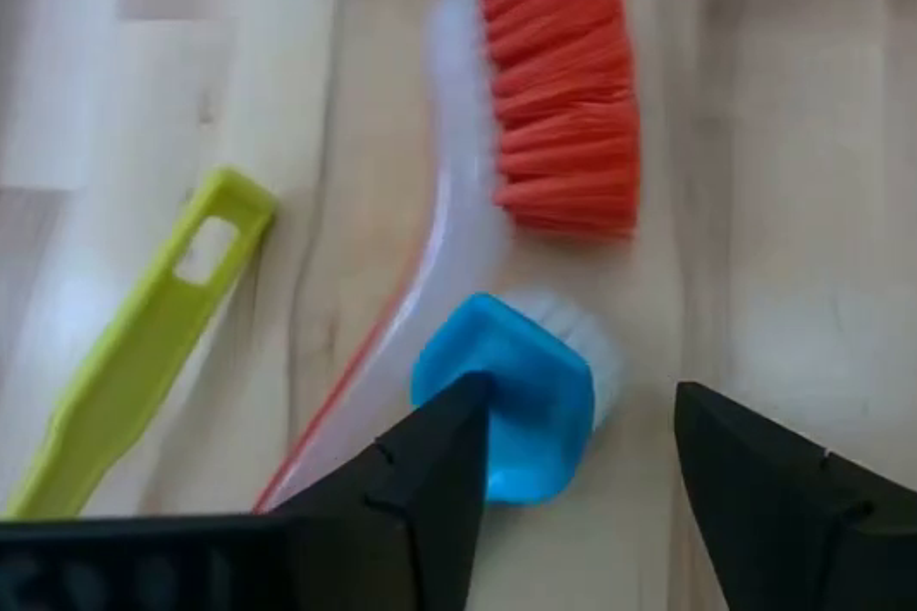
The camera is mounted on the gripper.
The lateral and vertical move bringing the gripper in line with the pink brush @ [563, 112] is 0.3 centimeters to the left and 5.3 centimeters up.
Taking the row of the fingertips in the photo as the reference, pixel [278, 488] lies below it.
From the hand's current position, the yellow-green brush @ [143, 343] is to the left.
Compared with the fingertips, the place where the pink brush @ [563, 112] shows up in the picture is higher.
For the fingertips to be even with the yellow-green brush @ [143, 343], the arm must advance 3.2 centimeters.
